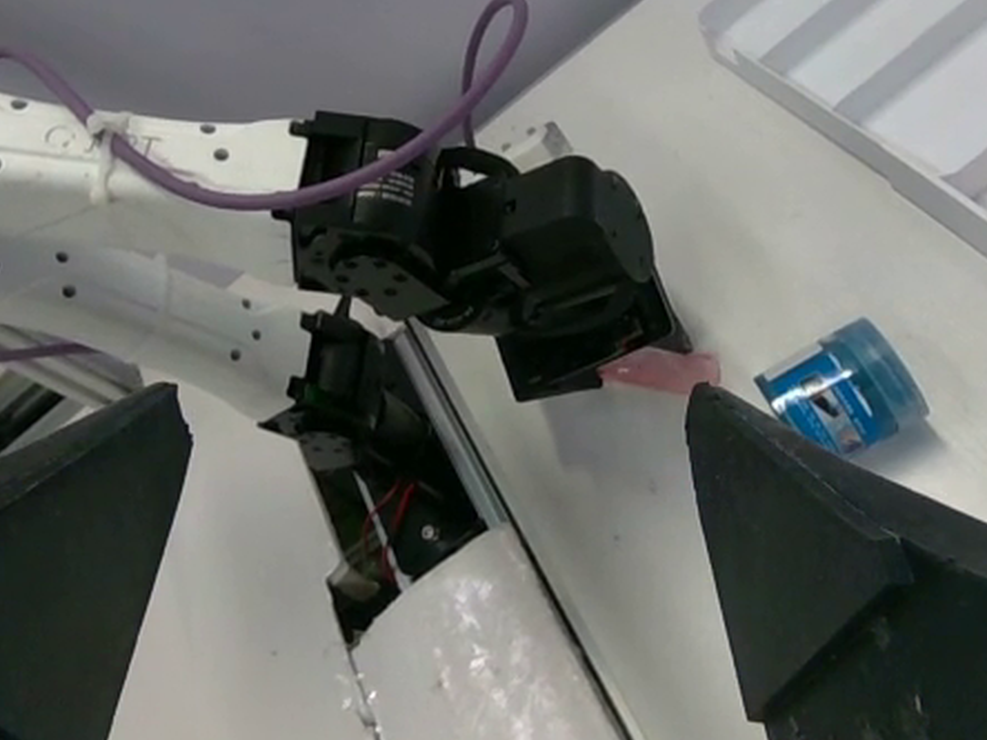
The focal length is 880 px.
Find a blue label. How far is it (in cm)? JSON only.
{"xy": [816, 398], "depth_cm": 46.7}
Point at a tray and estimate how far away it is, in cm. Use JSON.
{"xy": [961, 14], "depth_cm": 59.0}
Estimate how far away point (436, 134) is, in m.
0.399
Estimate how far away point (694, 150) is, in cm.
67.5
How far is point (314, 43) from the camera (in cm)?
75.3
